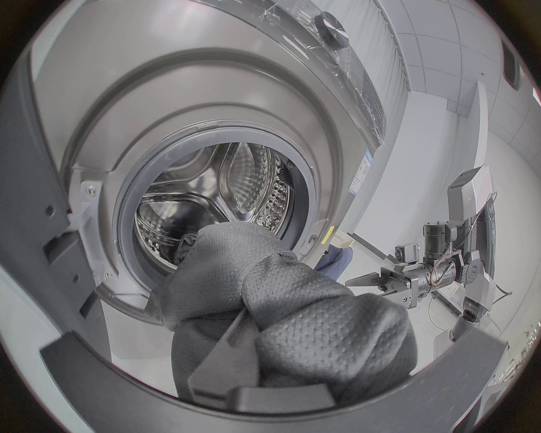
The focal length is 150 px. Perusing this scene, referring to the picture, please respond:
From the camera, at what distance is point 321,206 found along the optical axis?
0.292 metres

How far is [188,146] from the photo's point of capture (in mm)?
116

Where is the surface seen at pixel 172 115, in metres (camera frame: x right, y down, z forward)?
(-0.087, -0.090, 0.099)

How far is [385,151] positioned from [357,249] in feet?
4.725

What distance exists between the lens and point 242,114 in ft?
0.432

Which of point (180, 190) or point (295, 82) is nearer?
point (295, 82)

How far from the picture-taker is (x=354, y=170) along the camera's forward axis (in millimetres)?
283

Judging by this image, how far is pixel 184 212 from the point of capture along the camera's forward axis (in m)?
0.430

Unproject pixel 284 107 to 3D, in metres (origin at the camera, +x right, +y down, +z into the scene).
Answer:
(0.016, -0.129, 0.149)

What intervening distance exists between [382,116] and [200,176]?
505mm

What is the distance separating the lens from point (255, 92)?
12.5 cm

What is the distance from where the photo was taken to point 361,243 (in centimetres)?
217.8

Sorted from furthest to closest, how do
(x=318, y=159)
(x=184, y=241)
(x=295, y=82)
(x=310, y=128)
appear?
(x=184, y=241)
(x=318, y=159)
(x=310, y=128)
(x=295, y=82)

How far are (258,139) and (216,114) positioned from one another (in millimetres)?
51

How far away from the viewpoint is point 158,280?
0.184m

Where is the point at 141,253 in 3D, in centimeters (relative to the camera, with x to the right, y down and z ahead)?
(-19.0, 5.6, 16.8)

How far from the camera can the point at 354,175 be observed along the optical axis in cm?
29.4

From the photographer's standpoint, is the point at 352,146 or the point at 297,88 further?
the point at 352,146

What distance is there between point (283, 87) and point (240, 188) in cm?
39.1

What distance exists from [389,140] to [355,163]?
220.3 centimetres

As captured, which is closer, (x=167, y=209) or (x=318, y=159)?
(x=318, y=159)

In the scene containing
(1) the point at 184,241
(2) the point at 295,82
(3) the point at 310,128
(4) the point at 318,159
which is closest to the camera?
(2) the point at 295,82

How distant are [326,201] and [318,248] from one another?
0.452ft
